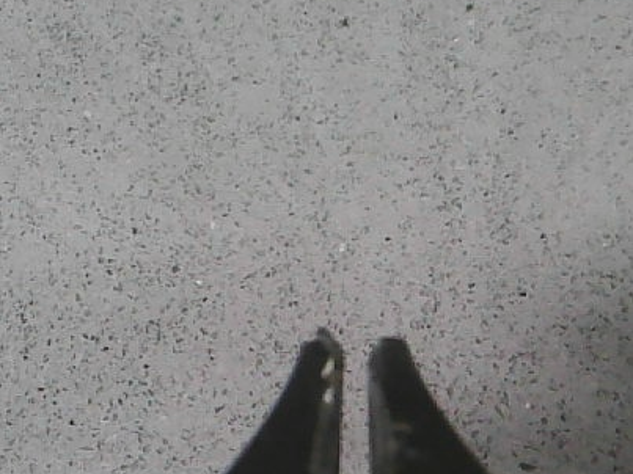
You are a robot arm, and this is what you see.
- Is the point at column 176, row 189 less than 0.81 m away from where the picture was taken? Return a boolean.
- True
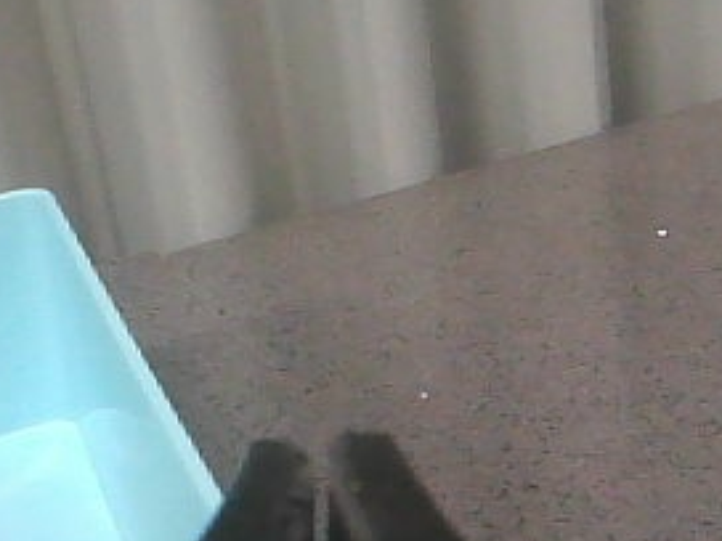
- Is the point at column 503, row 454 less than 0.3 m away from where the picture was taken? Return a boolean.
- False
